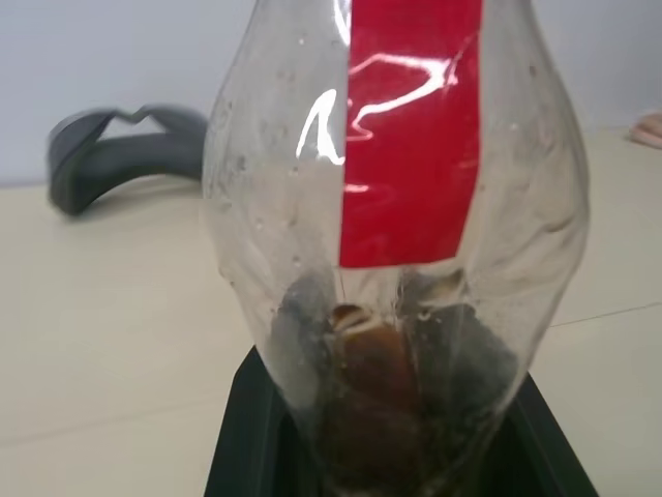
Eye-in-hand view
How far away does point (272,390) sit from the point where this was shot, in centimetres? Round it. -> 6 cm
How far away does point (237,441) sit from the point where this was shot, in centimetres? Round it. -> 6 cm
How far away does point (251,356) sit from the point where this was shot, in centimetres? Round it. -> 7 cm
How far away does point (57,155) sit from the point where this was shot, in centimetres? Round it. -> 34 cm
How far away does point (102,175) sit from the point where this was shot, in centimetres? Round it. -> 36 cm
